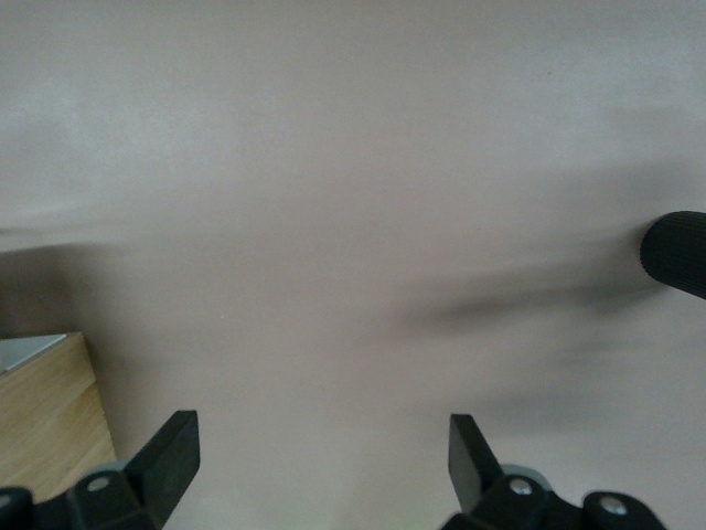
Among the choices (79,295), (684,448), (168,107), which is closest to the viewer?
(168,107)

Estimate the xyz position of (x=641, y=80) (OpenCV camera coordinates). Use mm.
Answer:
(340, -222, 503)

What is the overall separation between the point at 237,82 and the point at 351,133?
147 mm

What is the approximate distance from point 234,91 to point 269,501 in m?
0.586

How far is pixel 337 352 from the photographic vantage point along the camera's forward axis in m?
0.588

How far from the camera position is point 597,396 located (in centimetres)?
60.3

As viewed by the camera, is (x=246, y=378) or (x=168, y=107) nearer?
(x=168, y=107)

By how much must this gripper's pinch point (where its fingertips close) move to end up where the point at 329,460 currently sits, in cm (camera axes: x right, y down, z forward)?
(-2.9, 22.8, 46.6)

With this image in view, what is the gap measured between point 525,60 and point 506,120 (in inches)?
2.78

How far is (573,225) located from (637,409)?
0.959ft

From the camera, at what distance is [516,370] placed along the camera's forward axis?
0.594 metres

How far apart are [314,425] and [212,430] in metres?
0.150

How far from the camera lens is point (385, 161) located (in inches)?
20.75

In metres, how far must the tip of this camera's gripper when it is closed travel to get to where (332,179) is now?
0.405

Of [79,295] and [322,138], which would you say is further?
[79,295]

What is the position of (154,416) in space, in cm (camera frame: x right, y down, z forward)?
(-29.1, 21.7, 61.3)

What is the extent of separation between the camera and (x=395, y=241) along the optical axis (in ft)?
1.807

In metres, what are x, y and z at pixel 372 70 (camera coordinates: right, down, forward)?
(0.019, -0.232, 0.502)

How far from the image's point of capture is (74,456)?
55.5cm

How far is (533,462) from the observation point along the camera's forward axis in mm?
629

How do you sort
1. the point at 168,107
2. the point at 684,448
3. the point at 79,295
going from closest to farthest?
the point at 168,107 < the point at 79,295 < the point at 684,448

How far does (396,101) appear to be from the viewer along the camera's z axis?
1.674ft

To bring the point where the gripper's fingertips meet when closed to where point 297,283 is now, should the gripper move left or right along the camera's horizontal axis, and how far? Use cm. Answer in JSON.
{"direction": "left", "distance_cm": 6.6}

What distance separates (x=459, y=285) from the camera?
0.565 m

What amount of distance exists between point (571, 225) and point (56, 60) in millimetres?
661

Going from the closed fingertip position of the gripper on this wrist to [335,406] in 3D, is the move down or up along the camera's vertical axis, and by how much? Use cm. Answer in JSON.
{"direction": "down", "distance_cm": 14.0}

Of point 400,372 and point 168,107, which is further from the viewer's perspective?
point 400,372
